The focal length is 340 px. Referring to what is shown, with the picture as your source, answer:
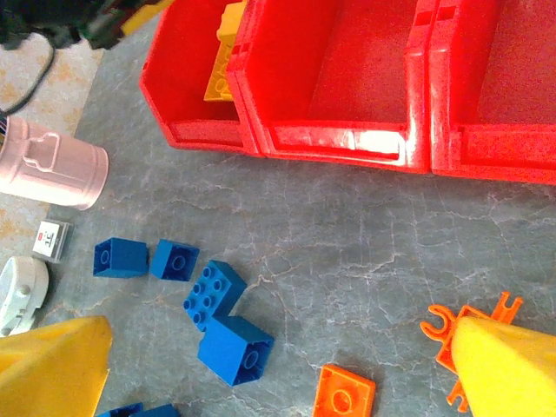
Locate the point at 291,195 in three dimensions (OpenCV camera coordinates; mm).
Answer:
(8, -8, 270)

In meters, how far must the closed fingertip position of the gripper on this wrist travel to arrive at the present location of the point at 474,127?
0.133

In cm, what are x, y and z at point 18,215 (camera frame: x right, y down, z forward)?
(-43.7, 1.7, 55.9)

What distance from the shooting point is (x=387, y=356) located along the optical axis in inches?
7.95

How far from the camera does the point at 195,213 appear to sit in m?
0.330

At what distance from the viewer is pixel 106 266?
0.334 metres

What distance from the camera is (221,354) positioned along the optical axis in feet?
0.762

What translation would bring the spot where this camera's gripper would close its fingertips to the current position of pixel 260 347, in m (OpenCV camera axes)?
(-0.016, 0.067, 0.149)

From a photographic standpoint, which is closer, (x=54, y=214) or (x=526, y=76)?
(x=526, y=76)

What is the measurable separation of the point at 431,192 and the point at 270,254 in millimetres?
126

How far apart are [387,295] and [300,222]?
8.3cm

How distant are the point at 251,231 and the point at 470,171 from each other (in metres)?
0.170

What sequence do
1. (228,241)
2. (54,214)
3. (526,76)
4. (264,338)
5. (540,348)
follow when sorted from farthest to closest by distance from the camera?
(54,214) > (228,241) > (264,338) > (526,76) > (540,348)

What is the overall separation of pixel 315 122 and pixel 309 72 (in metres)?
0.070

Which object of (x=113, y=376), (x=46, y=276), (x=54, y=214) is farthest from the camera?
(x=54, y=214)

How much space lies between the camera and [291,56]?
0.245 m

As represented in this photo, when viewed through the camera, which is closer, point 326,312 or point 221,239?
point 326,312

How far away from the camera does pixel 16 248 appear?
0.561 m

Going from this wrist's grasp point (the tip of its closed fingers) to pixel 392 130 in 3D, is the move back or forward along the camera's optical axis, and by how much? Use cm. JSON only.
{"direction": "forward", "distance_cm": 9.0}

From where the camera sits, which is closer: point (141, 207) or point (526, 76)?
point (526, 76)

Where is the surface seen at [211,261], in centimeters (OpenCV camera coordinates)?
(-5.7, 4.5, 27.6)

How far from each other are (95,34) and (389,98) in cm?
19.0

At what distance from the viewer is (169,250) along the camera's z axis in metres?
0.290

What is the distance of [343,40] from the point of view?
27.1 cm

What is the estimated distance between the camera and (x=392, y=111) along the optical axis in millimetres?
233

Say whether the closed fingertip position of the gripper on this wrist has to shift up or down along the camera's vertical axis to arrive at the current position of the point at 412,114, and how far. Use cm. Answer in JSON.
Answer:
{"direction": "up", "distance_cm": 8.0}

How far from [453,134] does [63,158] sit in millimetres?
420
